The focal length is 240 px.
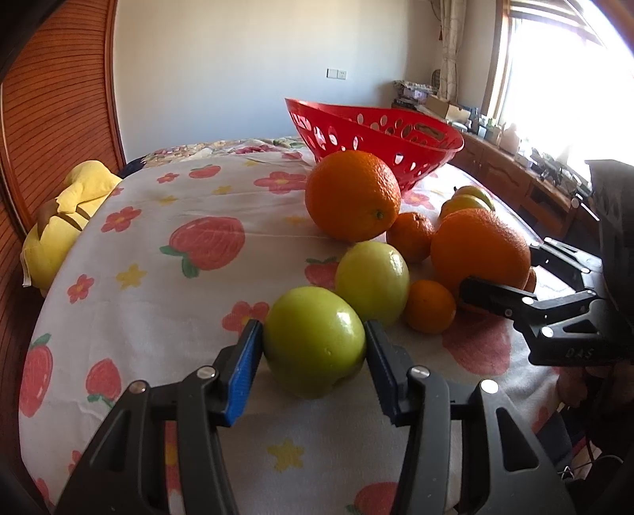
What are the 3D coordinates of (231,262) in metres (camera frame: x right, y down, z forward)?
(-0.068, 0.000, 0.189)

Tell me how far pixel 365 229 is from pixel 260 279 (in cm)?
8.6

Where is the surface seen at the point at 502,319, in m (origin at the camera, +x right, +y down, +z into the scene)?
(0.168, 0.051, 0.167)

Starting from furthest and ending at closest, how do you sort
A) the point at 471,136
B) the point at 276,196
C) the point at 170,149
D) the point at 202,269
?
the point at 471,136 > the point at 170,149 > the point at 276,196 > the point at 202,269

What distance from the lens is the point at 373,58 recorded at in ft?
5.011

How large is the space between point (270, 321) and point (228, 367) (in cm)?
3.3

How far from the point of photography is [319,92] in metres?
1.710

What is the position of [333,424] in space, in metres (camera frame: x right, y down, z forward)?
(0.010, 0.086, 0.109)

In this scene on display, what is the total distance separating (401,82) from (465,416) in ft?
7.736

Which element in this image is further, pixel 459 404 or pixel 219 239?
pixel 219 239

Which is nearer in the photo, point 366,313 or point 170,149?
point 366,313

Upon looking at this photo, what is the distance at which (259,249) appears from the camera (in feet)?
0.666

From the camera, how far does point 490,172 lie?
111.8 cm

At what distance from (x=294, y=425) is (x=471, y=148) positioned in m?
1.720

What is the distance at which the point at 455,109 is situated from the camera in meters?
1.298

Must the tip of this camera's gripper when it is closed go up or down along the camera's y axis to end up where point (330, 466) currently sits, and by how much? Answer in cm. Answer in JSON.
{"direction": "down", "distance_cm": 6.9}

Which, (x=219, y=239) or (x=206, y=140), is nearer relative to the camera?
(x=219, y=239)

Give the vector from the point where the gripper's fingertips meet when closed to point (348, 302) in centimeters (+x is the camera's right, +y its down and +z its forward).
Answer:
(1.9, -1.2, 0.5)

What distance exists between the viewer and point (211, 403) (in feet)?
0.205

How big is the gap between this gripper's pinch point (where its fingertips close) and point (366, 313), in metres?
0.030

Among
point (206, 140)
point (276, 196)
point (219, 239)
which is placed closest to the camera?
point (219, 239)

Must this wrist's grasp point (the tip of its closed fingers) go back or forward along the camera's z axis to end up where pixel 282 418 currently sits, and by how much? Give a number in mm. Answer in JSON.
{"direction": "back", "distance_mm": 21}

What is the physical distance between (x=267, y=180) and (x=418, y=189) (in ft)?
0.720

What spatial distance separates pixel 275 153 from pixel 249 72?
1.761m

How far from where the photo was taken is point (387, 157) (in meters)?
0.216

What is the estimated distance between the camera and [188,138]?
5.541 ft

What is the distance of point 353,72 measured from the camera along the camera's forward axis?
1615 mm
